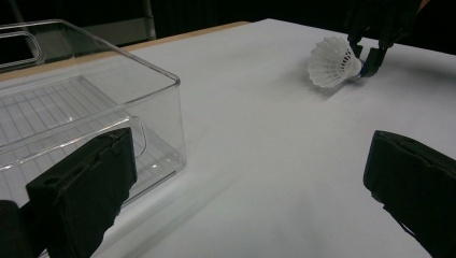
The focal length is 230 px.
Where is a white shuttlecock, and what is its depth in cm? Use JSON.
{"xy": [335, 65], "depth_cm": 31.5}
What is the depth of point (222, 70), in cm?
36.8
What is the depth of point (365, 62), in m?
0.315
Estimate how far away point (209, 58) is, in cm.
41.0
